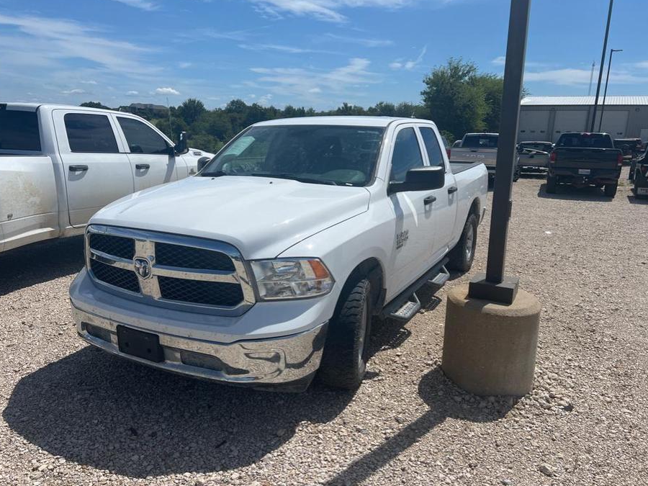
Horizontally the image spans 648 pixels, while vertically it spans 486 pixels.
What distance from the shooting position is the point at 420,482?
2670 mm

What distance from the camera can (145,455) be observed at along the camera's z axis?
282 centimetres

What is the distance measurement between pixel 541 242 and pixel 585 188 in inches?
405

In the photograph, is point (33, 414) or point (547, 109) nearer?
point (33, 414)

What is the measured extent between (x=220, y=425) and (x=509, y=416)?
187cm

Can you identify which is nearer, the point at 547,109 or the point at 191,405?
the point at 191,405

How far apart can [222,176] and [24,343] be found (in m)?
2.16

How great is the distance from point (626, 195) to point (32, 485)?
17.2 m

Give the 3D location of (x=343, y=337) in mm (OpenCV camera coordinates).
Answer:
(119, 589, 3145)

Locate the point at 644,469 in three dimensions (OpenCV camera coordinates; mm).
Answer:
(1775, 1254, 2797)

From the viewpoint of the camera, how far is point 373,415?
10.7 feet

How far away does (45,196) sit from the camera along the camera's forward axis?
5.64 m

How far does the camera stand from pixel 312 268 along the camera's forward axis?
2.84 m

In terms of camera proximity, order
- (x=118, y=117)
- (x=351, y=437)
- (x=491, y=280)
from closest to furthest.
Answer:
(x=351, y=437)
(x=491, y=280)
(x=118, y=117)

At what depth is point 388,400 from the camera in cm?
344

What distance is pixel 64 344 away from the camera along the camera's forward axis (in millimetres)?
4186

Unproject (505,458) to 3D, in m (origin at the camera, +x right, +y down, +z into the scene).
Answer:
(1.04, 1.23, 2.88)

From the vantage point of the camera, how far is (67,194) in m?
5.86

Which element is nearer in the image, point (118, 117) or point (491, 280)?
point (491, 280)

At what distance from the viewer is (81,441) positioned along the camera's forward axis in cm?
293

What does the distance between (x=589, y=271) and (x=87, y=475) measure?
20.9 feet

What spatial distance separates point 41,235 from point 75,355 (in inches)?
89.5

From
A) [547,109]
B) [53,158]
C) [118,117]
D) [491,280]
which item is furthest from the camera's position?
[547,109]
